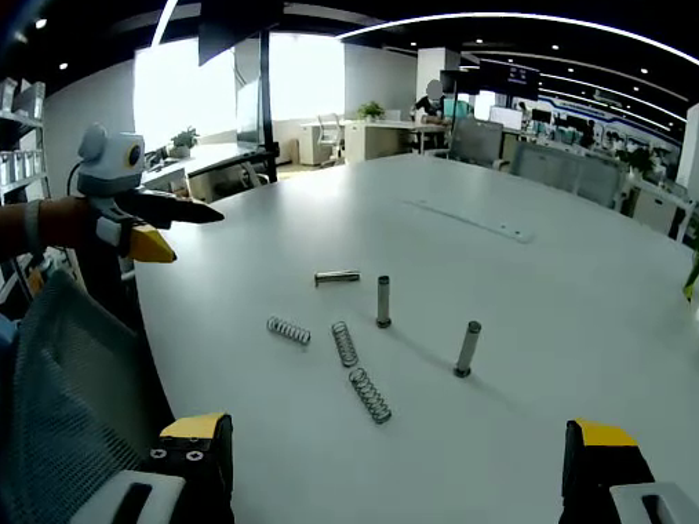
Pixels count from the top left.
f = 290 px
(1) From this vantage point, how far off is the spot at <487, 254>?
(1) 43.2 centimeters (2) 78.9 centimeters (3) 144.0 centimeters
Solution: (1) 43.2 centimeters
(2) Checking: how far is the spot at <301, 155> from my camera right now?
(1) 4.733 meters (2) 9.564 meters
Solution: (1) 4.733 meters
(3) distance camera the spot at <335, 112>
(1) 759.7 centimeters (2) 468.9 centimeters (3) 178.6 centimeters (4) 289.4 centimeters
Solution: (2) 468.9 centimeters
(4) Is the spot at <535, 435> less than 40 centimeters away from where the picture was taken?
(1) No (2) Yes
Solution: (2) Yes
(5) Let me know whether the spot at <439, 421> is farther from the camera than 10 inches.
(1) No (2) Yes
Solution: (1) No
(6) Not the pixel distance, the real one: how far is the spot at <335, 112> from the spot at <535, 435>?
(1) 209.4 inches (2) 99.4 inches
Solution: (1) 209.4 inches
